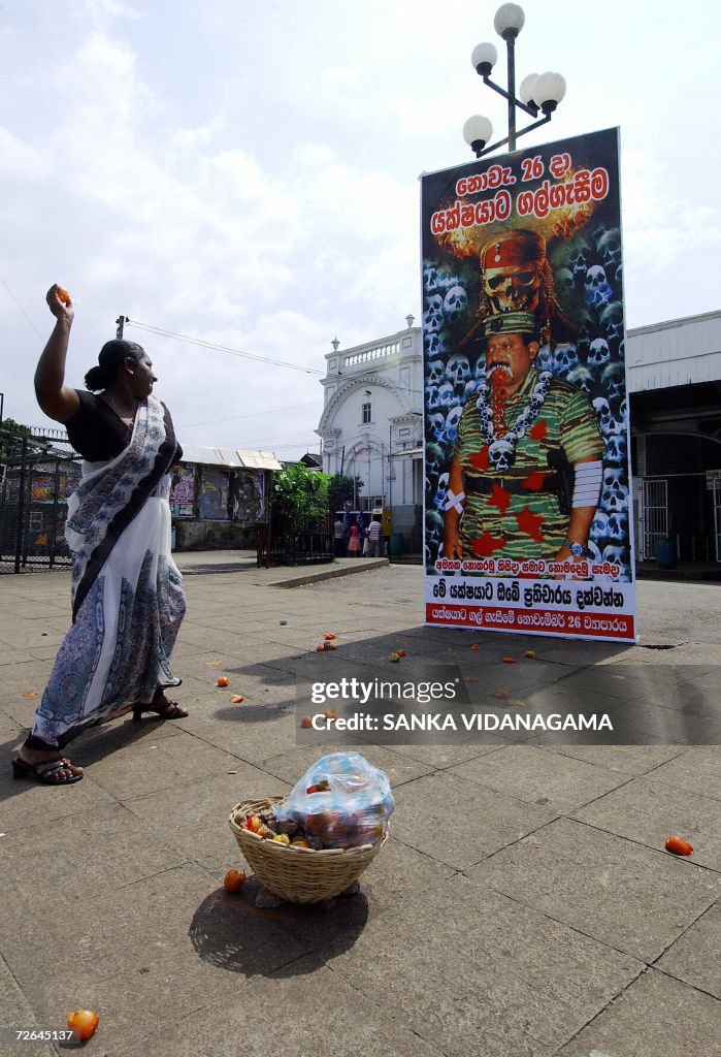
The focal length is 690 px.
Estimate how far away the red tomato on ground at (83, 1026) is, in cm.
169.8
